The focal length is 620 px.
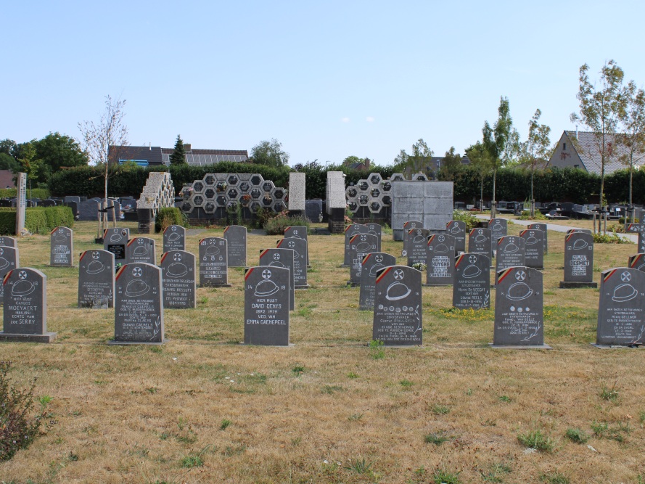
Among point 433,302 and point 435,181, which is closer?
point 433,302

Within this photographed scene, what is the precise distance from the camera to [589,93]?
23.2 meters

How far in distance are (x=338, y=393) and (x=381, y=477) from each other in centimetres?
160

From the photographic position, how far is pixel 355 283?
12843 millimetres

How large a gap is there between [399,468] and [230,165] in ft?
122

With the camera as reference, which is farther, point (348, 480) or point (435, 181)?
point (435, 181)

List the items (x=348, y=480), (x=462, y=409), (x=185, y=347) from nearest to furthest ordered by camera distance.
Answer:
(x=348, y=480), (x=462, y=409), (x=185, y=347)

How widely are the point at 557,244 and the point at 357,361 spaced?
1597 cm

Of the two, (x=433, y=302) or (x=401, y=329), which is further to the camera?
(x=433, y=302)

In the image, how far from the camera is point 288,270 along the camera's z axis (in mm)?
7665

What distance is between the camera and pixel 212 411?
5259mm

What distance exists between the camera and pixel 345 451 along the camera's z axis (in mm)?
4504

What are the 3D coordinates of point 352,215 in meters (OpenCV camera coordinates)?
(1.38, -1.22, 28.04)

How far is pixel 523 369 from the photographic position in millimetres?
6543

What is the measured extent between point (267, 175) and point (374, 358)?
33415 millimetres

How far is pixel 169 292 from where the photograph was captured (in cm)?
1010

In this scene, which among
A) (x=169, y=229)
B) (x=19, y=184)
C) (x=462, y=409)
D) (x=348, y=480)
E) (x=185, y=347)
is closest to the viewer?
(x=348, y=480)

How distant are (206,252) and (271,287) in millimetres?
5185

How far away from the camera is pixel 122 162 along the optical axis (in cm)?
4665

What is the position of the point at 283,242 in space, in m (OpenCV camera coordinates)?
(-0.83, 0.00, 13.11)

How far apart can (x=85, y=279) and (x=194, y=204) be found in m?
18.8

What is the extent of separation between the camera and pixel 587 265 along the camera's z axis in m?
12.8

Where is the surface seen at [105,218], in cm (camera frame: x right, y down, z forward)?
(-794, -85, 2270)
